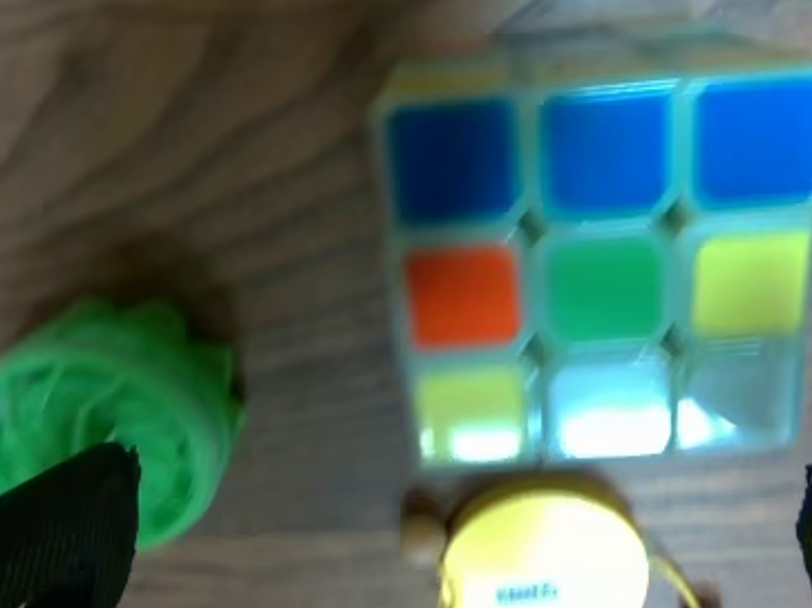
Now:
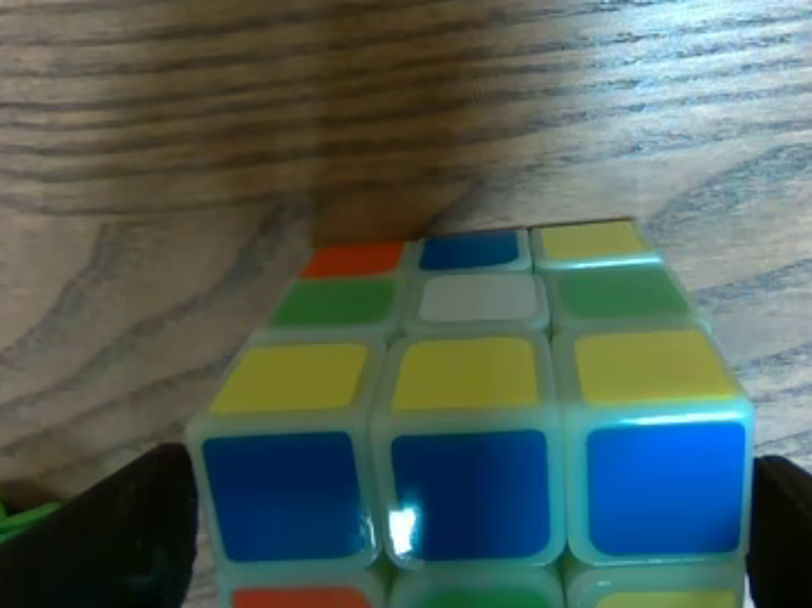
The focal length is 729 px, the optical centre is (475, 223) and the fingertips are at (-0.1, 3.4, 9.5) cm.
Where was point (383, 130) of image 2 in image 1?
out of view
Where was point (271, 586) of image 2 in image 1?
[437, 247]
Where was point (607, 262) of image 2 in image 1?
[677, 31]
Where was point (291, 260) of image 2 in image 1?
[387, 56]
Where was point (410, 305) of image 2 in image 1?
[518, 54]
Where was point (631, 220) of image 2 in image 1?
[685, 17]
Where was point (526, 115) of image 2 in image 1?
out of view
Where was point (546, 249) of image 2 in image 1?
[621, 30]
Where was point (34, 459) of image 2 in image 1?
[142, 261]
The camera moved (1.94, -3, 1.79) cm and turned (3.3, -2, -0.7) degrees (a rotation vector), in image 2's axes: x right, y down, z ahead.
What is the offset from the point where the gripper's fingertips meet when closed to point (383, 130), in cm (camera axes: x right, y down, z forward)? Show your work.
In image 1: out of view, so can't triangulate
Estimated depth ≈ 11.9 cm
Right of the camera = (x - centre x) × depth / focal length = (383 - 475) × 11.9 / 729 = -1.5 cm
Down from the camera = (y - centre y) × depth / focal length = (130 - 223) × 11.9 / 729 = -1.5 cm
From the fingertips = (right, down, depth) - fingertips = (-1.5, -1.5, 11.9) - (-0.1, 3.4, 9.5) = (-1.4, -4.9, 2.4) cm
Between the fingers? no
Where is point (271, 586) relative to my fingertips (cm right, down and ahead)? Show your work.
In image 1: (437, 247)
Lens distortion: small
Corrected for the turn = (437, 247) rotated by (-3.3, 2, 0.7) degrees = (462, 289)
Parallax in y = 289 - 586 = -297 px
Pixels from centre = 289 - 223 = 66 px
Depth = (focal length × move down - pixels from centre × move ahead) / parallax = (729 × (-3) - 66 × 1.79) / (-297) = (-2187 - 118.14) / (-297) = -2305.14 / (-297) = 7.8 cm
Right of the camera = (x - centre x) × depth / focal length = (271 - 475) × 7.8 / 729 = -2.2 cm
Down from the camera = (y - centre y) × depth / focal length = (586 - 223) × 7.8 / 729 = 3.9 cm
From the fingertips = (right, down, depth) - fingertips = (-2.2, 3.9, 7.8) - (-0.1, 3.4, 9.5) = (-2.1, 0.5, -1.7) cm
Between the fingers? maybe
